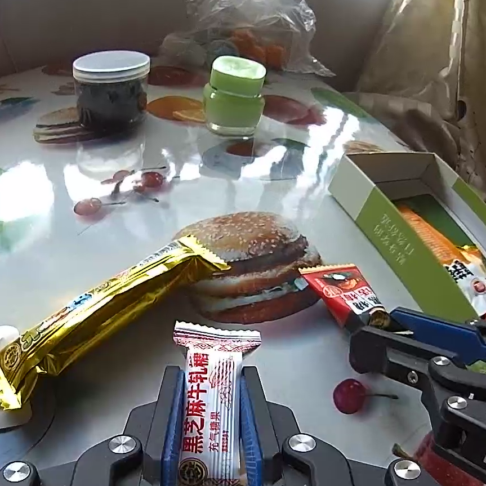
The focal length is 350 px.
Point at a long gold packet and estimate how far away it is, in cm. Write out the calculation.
Pixel: (109, 306)
Opposite edges: (86, 291), (114, 333)
Apparent size = sqrt((114 - 86)**2 + (333 - 291)**2) = 50 px
Real size ~ 2.3 cm
Depth = focal length * real size / apparent size = 350 * 2.3 / 50 = 16.1 cm
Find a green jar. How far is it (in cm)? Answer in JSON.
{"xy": [235, 95], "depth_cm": 26.4}
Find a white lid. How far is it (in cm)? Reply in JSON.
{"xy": [112, 63], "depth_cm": 24.6}
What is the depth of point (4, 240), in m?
0.192
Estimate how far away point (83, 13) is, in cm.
36.8
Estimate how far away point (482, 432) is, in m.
0.067
